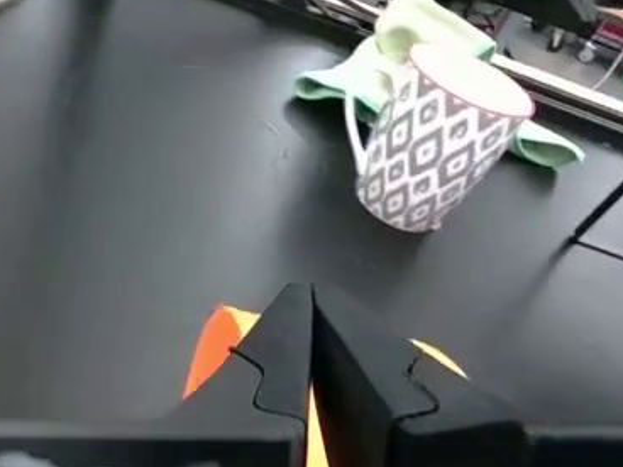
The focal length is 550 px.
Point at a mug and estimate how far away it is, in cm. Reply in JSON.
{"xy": [459, 107], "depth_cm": 31.1}
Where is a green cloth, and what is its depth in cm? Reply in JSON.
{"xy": [413, 22], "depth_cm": 48.9}
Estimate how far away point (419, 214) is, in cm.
36.6
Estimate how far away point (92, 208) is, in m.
0.30
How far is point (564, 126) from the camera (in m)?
0.64
